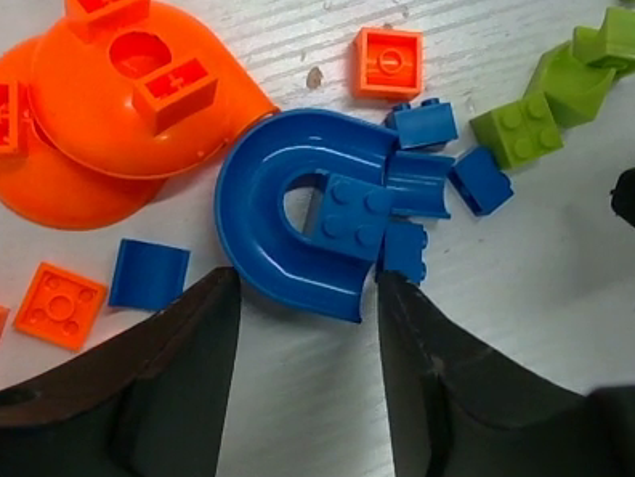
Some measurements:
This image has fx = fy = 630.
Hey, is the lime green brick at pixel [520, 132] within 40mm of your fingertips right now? No.
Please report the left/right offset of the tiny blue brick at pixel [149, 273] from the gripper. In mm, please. 38mm left.
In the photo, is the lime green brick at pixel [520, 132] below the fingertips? No.
